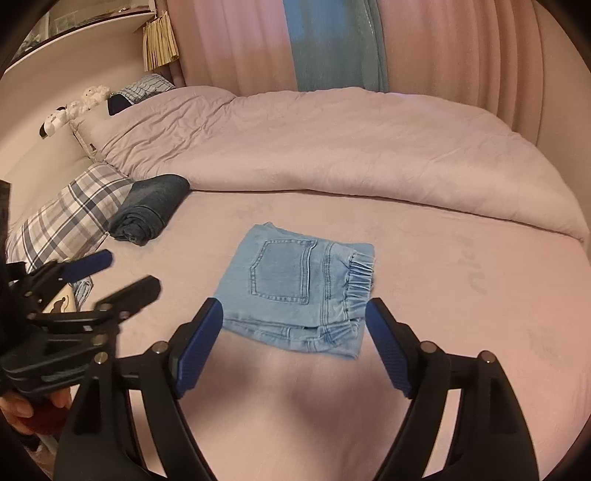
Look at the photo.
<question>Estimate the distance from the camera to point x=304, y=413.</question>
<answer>0.207 m</answer>
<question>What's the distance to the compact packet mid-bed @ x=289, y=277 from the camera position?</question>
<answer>0.313 m</answer>
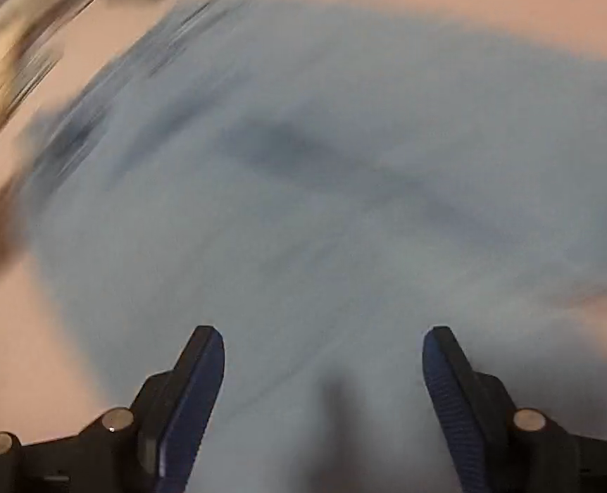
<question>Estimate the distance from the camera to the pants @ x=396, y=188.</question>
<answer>0.238 m</answer>
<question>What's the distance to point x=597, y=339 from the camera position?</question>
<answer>0.159 m</answer>
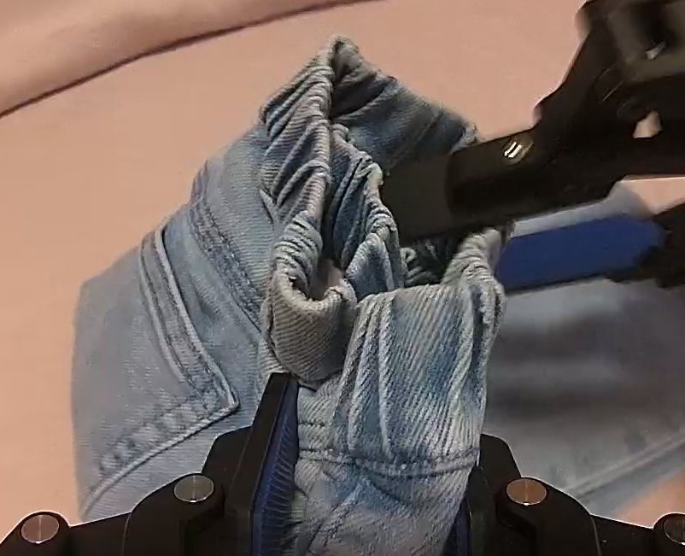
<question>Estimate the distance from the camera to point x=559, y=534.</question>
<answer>0.064 m</answer>
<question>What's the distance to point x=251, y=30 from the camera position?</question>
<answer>0.484 m</answer>
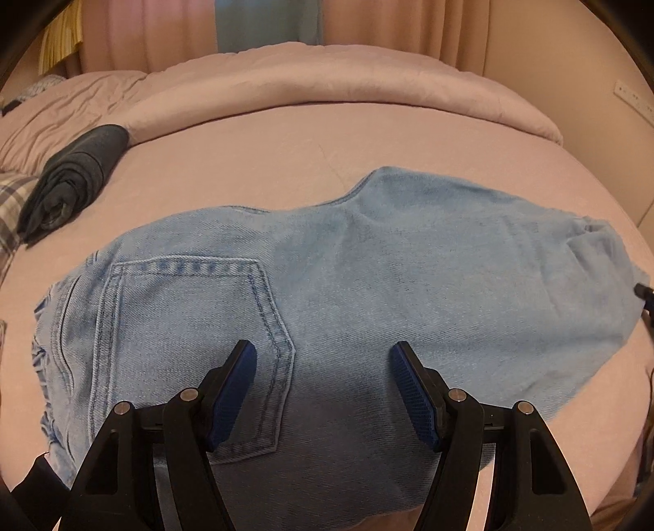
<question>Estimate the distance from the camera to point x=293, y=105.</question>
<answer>0.381 m</answer>
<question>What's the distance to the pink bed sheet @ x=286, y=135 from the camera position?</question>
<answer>0.292 m</answer>
